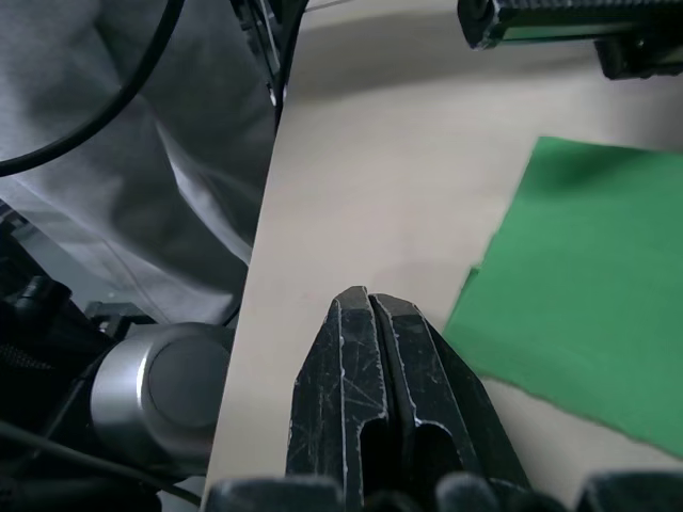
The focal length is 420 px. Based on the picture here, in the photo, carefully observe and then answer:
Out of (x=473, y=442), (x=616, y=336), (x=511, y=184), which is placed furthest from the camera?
(x=511, y=184)

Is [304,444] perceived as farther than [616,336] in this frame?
No

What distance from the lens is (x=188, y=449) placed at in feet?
0.89

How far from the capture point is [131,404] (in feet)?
0.85

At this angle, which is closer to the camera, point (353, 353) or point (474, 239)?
point (353, 353)

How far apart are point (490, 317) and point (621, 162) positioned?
2.24 inches

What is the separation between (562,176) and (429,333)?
0.07m

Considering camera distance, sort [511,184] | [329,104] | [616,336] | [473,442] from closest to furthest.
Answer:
[473,442], [616,336], [511,184], [329,104]

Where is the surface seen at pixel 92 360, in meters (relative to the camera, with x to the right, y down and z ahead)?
(-0.192, 0.083, 0.318)

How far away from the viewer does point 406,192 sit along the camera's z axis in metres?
0.13

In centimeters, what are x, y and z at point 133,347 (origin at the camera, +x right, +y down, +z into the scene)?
(-14.4, 6.5, 28.7)

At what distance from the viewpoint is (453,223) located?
0.12 metres

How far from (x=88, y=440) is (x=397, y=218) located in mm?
269

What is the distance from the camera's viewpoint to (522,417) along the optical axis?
0.280ft

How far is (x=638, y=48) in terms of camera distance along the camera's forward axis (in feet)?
0.31

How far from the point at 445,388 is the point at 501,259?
52 mm

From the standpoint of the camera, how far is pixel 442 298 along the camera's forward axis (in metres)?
0.10

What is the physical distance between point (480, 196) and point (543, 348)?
0.05 metres

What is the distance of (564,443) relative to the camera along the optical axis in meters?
0.08

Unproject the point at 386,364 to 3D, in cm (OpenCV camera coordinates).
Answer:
(0.7, 1.8, 6.8)

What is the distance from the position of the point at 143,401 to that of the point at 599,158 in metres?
0.27

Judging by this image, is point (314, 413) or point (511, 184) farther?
point (511, 184)

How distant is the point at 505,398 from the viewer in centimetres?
8.8
